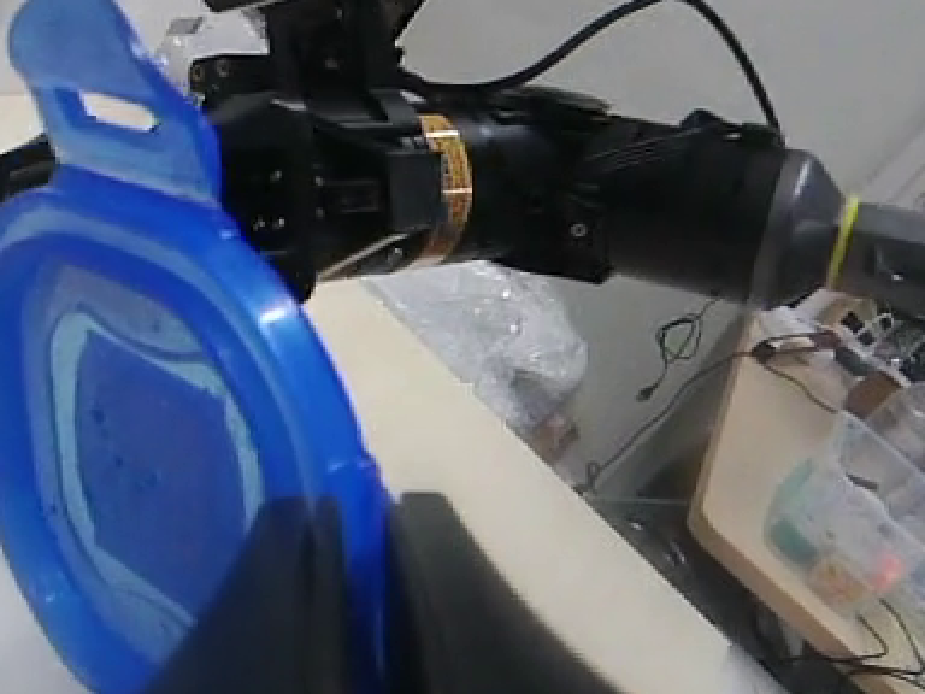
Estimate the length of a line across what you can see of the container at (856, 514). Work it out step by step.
Actual span ≈ 15.8 cm
Opposite edges: (796, 470), (913, 570)
Apparent span = √((913 - 796)² + (570 - 470)²) = 154 px
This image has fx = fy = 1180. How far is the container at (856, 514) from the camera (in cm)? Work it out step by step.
Distance = focal length · actual span / apparent span = 1180 · 15.8 / 154 = 121.1 cm
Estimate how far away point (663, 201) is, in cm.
39.9
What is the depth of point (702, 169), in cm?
39.5
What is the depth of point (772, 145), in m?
0.395
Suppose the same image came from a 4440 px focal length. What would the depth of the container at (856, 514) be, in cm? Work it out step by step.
Distance = focal length · actual span / apparent span = 4440 · 15.8 / 154 = 455.5 cm
